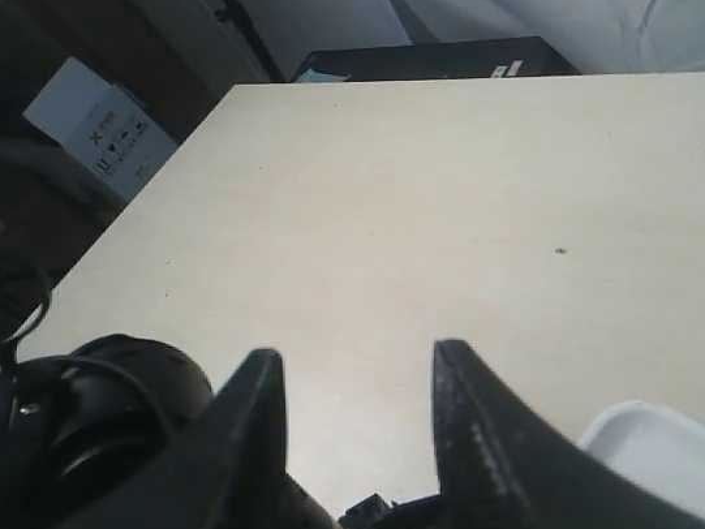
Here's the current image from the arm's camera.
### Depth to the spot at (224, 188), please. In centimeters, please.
approximately 80.3 cm

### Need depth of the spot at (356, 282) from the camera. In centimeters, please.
approximately 58.3 cm

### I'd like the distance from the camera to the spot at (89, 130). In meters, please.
approximately 1.503 m

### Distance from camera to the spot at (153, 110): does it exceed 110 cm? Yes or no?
yes

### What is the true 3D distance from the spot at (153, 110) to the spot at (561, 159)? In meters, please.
approximately 1.331 m

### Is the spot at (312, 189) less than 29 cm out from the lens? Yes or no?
no

